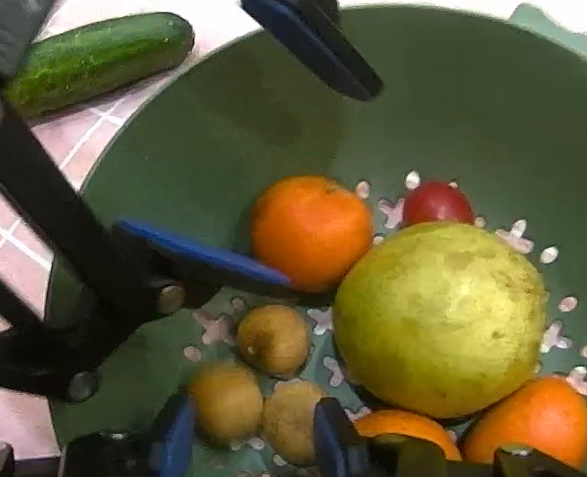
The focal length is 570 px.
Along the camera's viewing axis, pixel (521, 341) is 155 mm out.
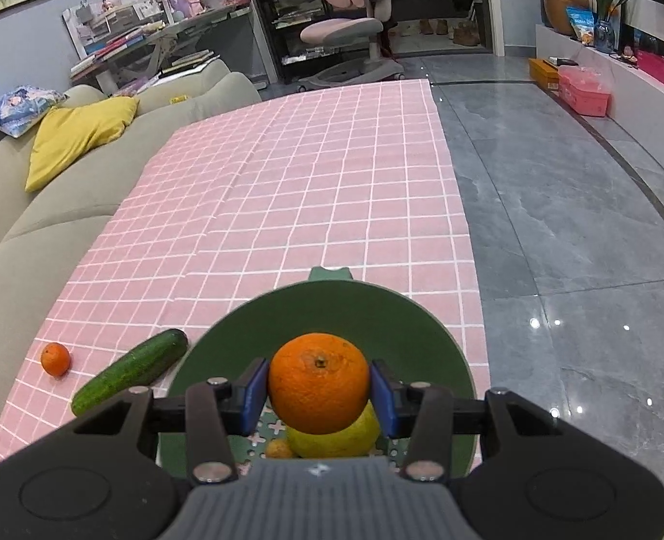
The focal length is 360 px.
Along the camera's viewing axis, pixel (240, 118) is 832 mm out.
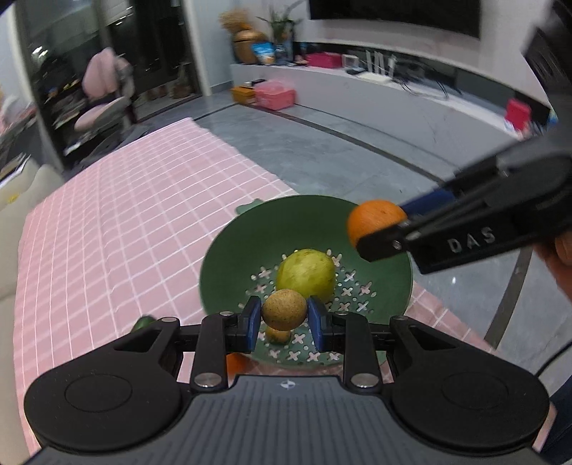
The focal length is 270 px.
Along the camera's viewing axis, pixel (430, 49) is 1076 mm out.
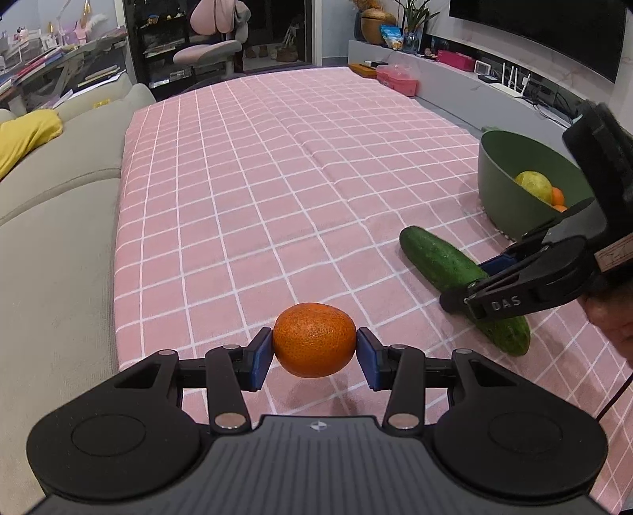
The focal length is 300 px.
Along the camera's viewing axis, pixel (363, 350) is 127 mm out.
